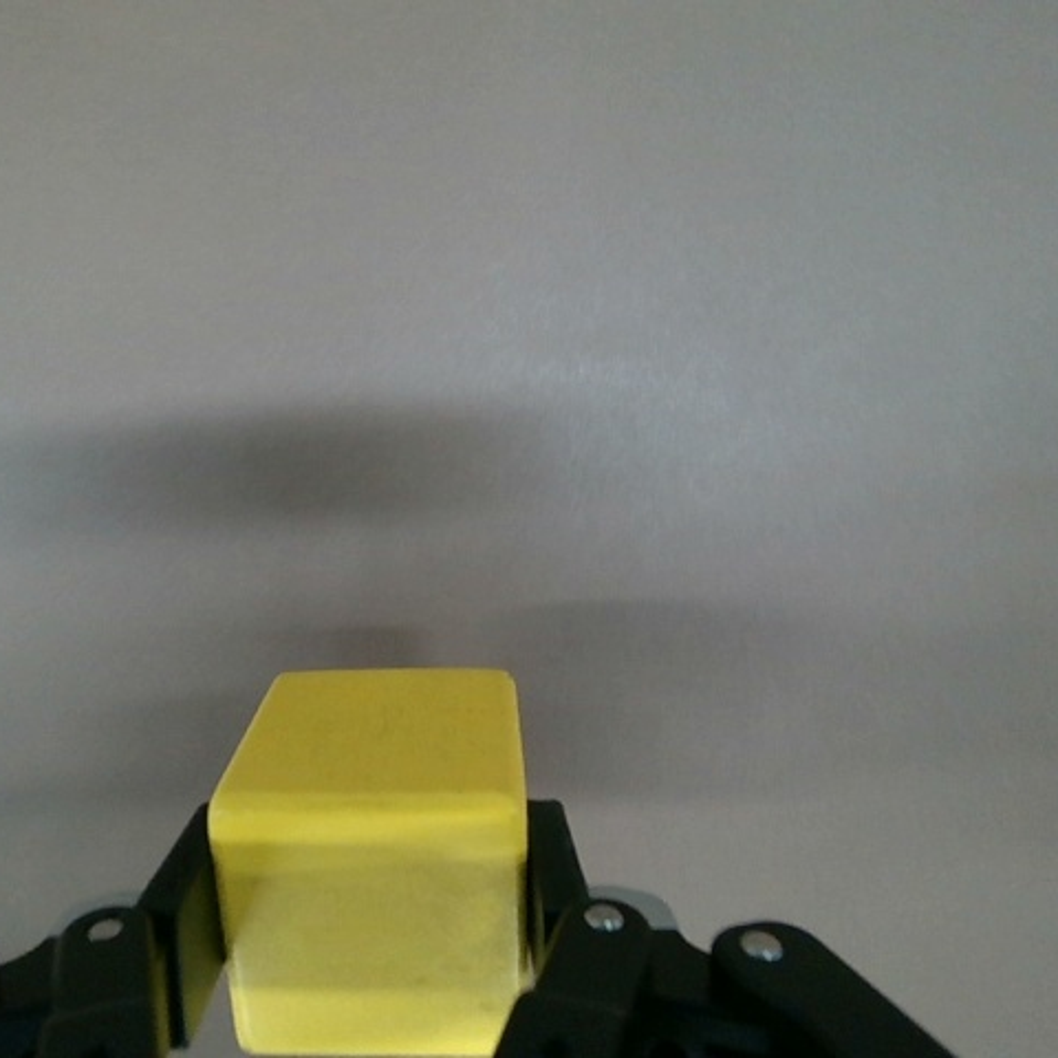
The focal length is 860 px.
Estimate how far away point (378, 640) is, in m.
0.236
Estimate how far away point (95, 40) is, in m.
0.223
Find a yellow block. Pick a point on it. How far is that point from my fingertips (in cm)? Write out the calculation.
Where the fingertips would meet: at (379, 843), depth ≈ 16.4 cm
Yellow block: at (369, 810), depth ≈ 12.9 cm
Forward = object depth - fingertip depth = 12.9 - 16.4 = -3.5 cm
Right of the fingertips ≈ 0.1 cm
Down from the fingertips ≈ -1.8 cm
Total distance = sqrt(forward^2 + right^2 + down^2) = sqrt((-3.5)^2 + 0.1^2 + (-1.8)^2) = 3.9 cm
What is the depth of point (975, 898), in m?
0.237
